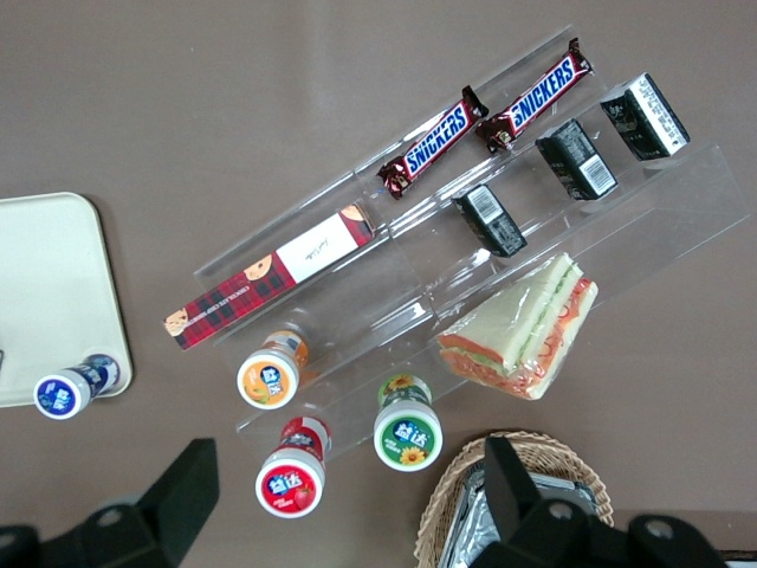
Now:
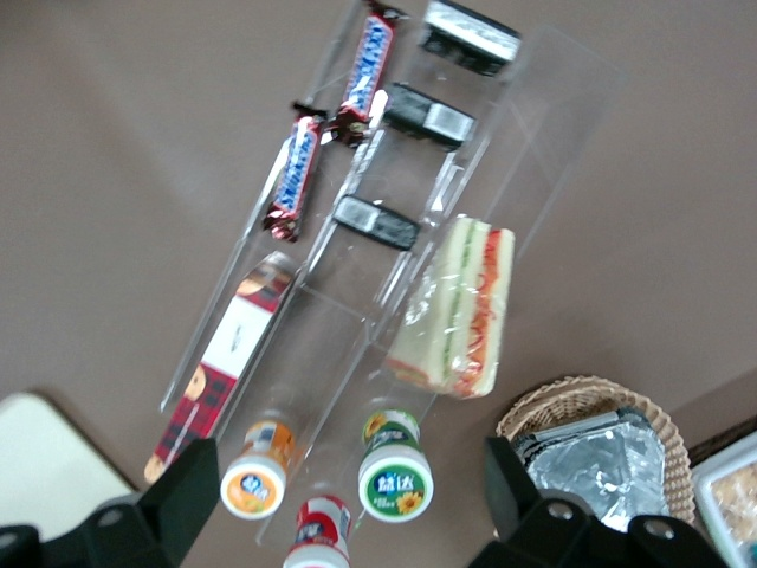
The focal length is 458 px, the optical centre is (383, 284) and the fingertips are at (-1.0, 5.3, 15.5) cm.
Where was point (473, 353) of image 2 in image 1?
[540, 362]
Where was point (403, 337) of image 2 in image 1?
[479, 322]
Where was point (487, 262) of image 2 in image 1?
[573, 300]
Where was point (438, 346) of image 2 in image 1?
[519, 341]
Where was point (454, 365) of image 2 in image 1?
[526, 361]
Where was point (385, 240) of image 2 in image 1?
[492, 238]
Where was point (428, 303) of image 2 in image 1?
[518, 305]
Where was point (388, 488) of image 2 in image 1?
[404, 435]
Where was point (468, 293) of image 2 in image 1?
[553, 314]
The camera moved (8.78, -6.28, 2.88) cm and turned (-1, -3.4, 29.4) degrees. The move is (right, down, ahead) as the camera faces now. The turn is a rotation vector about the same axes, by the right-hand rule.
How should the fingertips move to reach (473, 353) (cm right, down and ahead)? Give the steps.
Same point in image 1: (540, 362)
Lens distortion: small
Corrected for the turn = (540, 362) rotated by (1, 3.4, -29.4) degrees = (586, 260)
Disparity in x = 586 − 473 = 113 px
Pixels from centre = 586 − 383 = 203 px
Depth = (focal length × move right − pixels from centre × move ahead) ÷ disparity = (458 × 8.78 − 203 × 2.88) ÷ 113 = (4021.24 − 584.64) ÷ 113 = 3436.6 ÷ 113 = 30.4 cm
Right of the camera = (x − centre x) × depth ÷ focal length = (473 − 383) × 30.4 ÷ 458 = 6.0 cm
Down from the camera = (y − centre y) × depth ÷ focal length = (353 − 284) × 30.4 ÷ 458 = 4.6 cm
Offset = (right, down, depth) − fingertips = (6.0, 4.6, 30.4) − (-1.0, 5.3, 15.5) = (7.0, -0.7, 14.9) cm
Is that point where the fingertips would close? no
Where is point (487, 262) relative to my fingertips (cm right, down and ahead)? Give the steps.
Same point in image 1: (573, 300)
Lens distortion: small
Corrected for the turn = (573, 300) rotated by (1, 3.4, -29.4) degrees = (586, 188)
Disparity in x = 586 − 487 = 99 px
Pixels from centre = 586 − 383 = 203 px
Depth = (focal length × move right − pixels from centre × move ahead) ÷ disparity = (458 × 8.78 − 203 × 2.88) ÷ 99 = (4021.24 − 584.64) ÷ 99 = 3436.6 ÷ 99 = 34.7 cm
Right of the camera = (x − centre x) × depth ÷ focal length = (487 − 383) × 34.7 ÷ 458 = 7.9 cm
Down from the camera = (y − centre y) × depth ÷ focal length = (262 − 284) × 34.7 ÷ 458 = -1.7 cm
Offset = (right, down, depth) − fingertips = (7.9, -1.7, 34.7) − (-1.0, 5.3, 15.5) = (8.9, -7.0, 19.2) cm
Is that point where the fingertips would close? no
